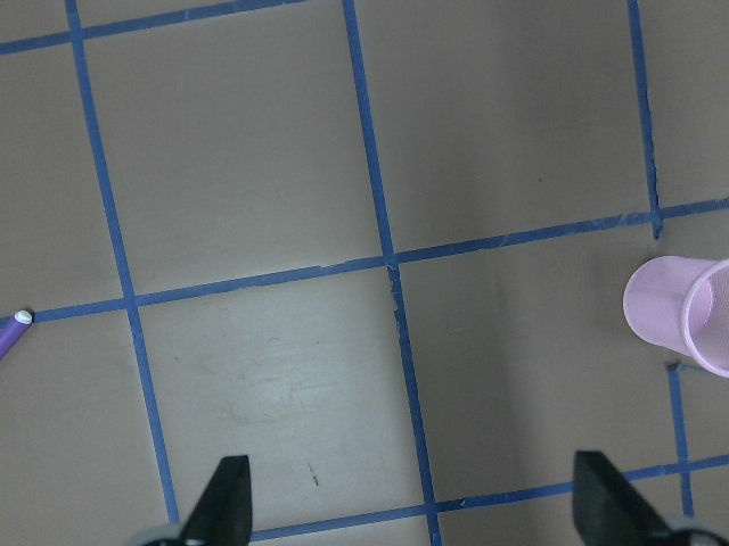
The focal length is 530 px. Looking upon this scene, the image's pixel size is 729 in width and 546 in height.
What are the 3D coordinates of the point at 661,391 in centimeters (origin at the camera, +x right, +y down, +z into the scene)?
(27.2, 10.8, 48.8)

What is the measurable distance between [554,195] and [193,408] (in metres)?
0.38

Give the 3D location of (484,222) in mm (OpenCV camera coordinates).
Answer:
(105, -47, 474)

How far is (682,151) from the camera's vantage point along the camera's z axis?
0.47 meters

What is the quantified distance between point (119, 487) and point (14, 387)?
0.13 metres

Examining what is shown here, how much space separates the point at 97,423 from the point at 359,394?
0.806 feet

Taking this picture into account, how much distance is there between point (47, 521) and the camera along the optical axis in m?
0.50

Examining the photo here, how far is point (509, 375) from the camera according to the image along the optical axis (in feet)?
1.60

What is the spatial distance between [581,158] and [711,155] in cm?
11.6

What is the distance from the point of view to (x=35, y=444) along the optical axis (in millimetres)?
493

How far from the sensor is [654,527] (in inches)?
4.32

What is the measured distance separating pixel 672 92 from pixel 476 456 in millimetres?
372

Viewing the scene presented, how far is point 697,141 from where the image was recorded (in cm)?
46.7

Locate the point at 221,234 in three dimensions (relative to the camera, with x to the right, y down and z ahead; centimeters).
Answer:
(-13.1, -3.6, 47.6)

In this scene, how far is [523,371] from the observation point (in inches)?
19.17

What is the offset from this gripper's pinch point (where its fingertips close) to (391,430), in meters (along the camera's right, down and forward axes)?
(0.010, 0.088, 0.332)

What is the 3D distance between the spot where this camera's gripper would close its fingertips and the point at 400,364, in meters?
0.33

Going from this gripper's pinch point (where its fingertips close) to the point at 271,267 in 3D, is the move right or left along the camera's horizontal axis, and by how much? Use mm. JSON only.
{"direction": "left", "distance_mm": 99}

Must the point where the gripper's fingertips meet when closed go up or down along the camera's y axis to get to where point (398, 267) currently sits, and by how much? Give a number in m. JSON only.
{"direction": "up", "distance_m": 0.064}

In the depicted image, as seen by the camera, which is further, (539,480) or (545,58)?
(539,480)

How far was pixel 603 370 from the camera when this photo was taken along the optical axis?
48.6 cm

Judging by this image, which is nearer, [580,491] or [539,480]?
[580,491]

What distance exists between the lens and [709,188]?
1.545 feet

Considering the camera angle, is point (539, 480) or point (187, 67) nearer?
point (187, 67)

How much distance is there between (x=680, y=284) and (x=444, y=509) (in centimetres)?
28.8
